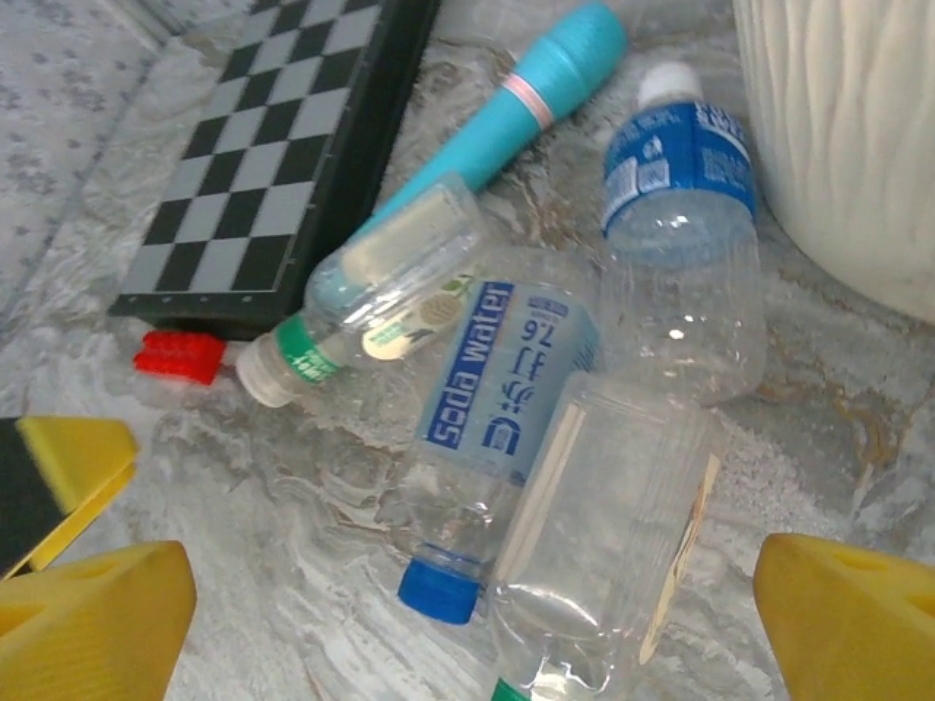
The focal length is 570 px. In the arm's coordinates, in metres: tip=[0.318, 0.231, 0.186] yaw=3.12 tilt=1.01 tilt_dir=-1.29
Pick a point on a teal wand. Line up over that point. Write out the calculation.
Teal wand: at (512, 110)
Where the gripper would land: (632, 611)
Error right in the image ≈ -0.030 m
Error up in the image ≈ 0.260 m
Image right, in the arm's axes = (cos(yaw), sin(yaw)) = (cos(3.12), sin(3.12)) = (-1.000, 0.022)
Image up, in the arm's axes = (-sin(yaw), cos(yaw)) = (-0.022, -1.000)
Move = error right * image right + error up * image up = -0.030 * (-1.000, 0.022) + 0.260 * (-0.022, -1.000) = (0.024, -0.261) m
Target = tip + move = (0.318, 0.231) + (0.024, -0.261) = (0.342, -0.030) m
Length of the move = sqrt(0.024^2 + (-0.261)^2) = 0.262 m
Lined up to begin with (within 0.02 m)? 0.262 >= 0.02, so no
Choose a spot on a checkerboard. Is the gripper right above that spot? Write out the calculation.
Checkerboard: at (263, 161)
Where the gripper would land: (632, 611)
Error right in the image ≈ -0.211 m
Error up in the image ≈ 0.298 m
Image right, in the arm's axes = (cos(yaw), sin(yaw)) = (cos(3.12), sin(3.12)) = (-1.000, 0.022)
Image up, in the arm's axes = (-sin(yaw), cos(yaw)) = (-0.022, -1.000)
Move = error right * image right + error up * image up = -0.211 * (-1.000, 0.022) + 0.298 * (-0.022, -1.000) = (0.204, -0.303) m
Target = tip + move = (0.318, 0.231) + (0.204, -0.303) = (0.522, -0.072) m
Length of the move = sqrt(0.204^2 + (-0.303)^2) = 0.365 m
Lined up (within 0.02 m)? 0.365 >= 0.02, so no
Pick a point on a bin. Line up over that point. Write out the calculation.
Bin: at (848, 132)
Where the gripper would land: (632, 611)
Error right in the image ≈ 0.091 m
Error up in the image ≈ 0.118 m
Image right, in the arm's axes = (cos(yaw), sin(yaw)) = (cos(3.12), sin(3.12)) = (-1.000, 0.022)
Image up, in the arm's axes = (-sin(yaw), cos(yaw)) = (-0.022, -1.000)
Move = error right * image right + error up * image up = 0.091 * (-1.000, 0.022) + 0.118 * (-0.022, -1.000) = (-0.094, -0.116) m
Target = tip + move = (0.318, 0.231) + (-0.094, -0.116) = (0.224, 0.115) m
Length of the move = sqrt((-0.094)^2 + (-0.116)^2) = 0.149 m
Lined up to begin with (within 0.02 m)? 0.149 >= 0.02, so no
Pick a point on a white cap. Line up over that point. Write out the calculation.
White cap: at (671, 82)
Where the gripper would land: (632, 611)
Error right in the image ≈ 0.053 m
Error up in the image ≈ 0.223 m
Image right, in the arm's axes = (cos(yaw), sin(yaw)) = (cos(3.12), sin(3.12)) = (-1.000, 0.022)
Image up, in the arm's axes = (-sin(yaw), cos(yaw)) = (-0.022, -1.000)
Move = error right * image right + error up * image up = 0.053 * (-1.000, 0.022) + 0.223 * (-0.022, -1.000) = (-0.058, -0.222) m
Target = tip + move = (0.318, 0.231) + (-0.058, -0.222) = (0.260, 0.009) m
Length of the move = sqrt((-0.058)^2 + (-0.222)^2) = 0.229 m
Lined up to begin with (within 0.02 m)? 0.229 >= 0.02, so no
